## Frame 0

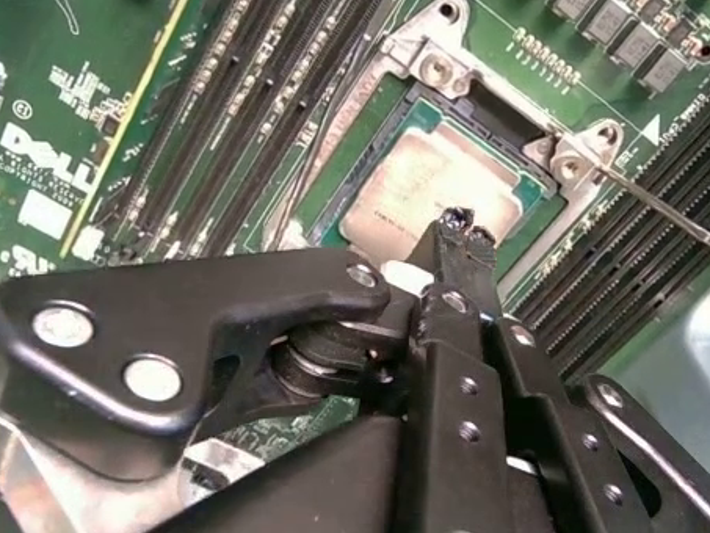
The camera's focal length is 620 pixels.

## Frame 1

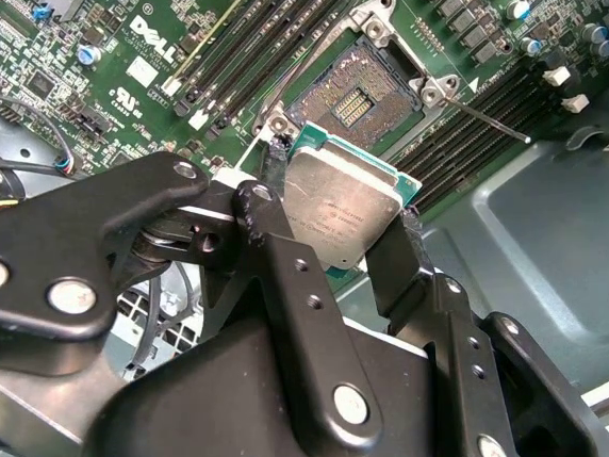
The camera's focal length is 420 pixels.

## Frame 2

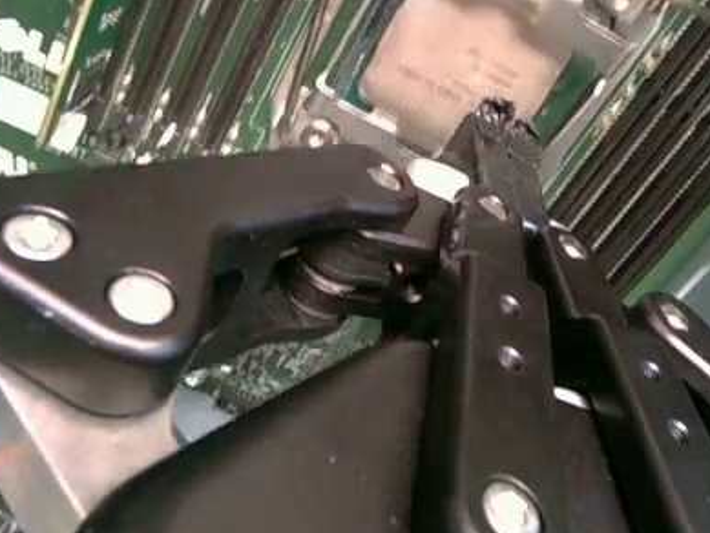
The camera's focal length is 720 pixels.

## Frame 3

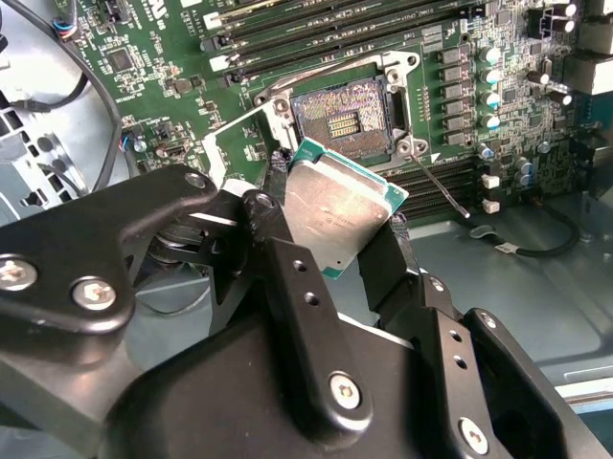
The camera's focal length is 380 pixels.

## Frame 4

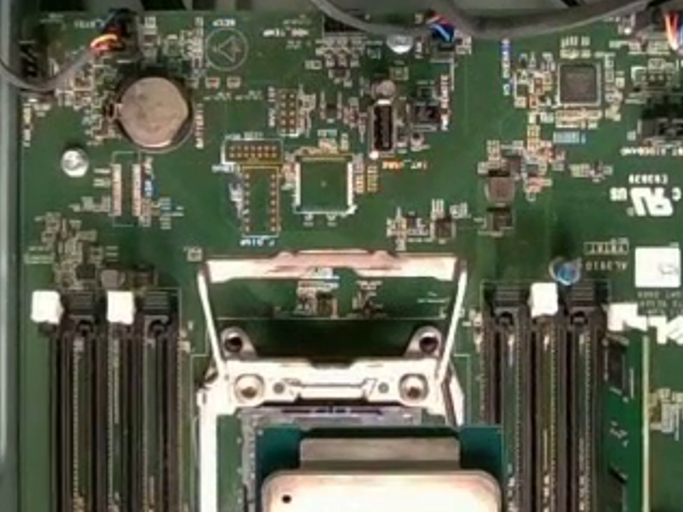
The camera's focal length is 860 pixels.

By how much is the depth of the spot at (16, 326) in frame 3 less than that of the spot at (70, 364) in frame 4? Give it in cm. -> 19.1 centimetres
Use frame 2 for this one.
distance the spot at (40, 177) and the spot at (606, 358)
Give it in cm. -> 7.1 centimetres
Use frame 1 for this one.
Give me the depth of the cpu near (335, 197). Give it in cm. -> 14.2 centimetres
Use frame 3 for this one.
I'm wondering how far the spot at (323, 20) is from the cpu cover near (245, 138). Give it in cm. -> 8.5 centimetres
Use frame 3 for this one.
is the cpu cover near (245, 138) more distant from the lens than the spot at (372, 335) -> yep
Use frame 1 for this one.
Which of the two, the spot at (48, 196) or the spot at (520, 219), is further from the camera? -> the spot at (520, 219)
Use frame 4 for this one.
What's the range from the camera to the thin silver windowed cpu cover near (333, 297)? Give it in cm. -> 24.9 centimetres
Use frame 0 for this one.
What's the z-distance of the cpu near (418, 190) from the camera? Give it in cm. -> 17.5 centimetres
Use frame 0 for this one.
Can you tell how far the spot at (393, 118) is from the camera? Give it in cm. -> 17.2 centimetres
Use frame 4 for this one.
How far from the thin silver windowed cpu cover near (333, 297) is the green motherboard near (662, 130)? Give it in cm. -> 10.4 centimetres
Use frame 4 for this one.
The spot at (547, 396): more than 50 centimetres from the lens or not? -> nope
